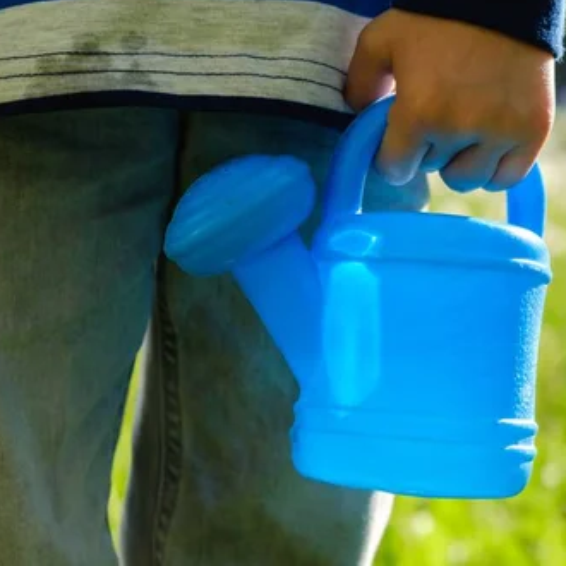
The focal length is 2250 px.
> What's the range from the camera to the watering can handle at column 366, row 153 (millimetres)?
926 mm.
> At what distance from the camera does the watering can cap at column 239, row 211 appear (millimetres)?
902 mm.
> Estimate how far the watering can handle at column 366, row 153 lies from the watering can lid at column 431, row 240 in the physical scene. In millimetres, please.
59 mm.
> how far apart the watering can cap at column 239, row 211 and the blue watering can at column 385, row 319
In millimetres, please.
73 mm.
> What depth would a depth sensor at the camera report for point column 83, row 309 (millimetres)?
959 mm.
> Camera distance of point column 321, row 436 (millimetres)?
899 mm.
> Compute the depth of the watering can lid at column 431, row 240 in camera coordinates. In millimetres, please.
887 mm.
